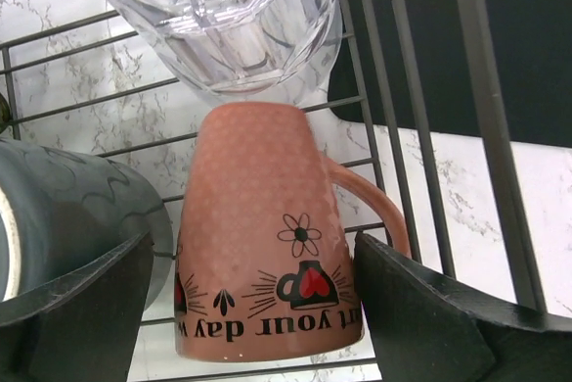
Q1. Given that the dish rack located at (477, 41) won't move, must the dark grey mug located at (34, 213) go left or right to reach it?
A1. right

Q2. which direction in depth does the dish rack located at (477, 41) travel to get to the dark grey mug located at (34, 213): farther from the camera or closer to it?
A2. closer

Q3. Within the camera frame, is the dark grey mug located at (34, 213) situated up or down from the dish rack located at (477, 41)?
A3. down

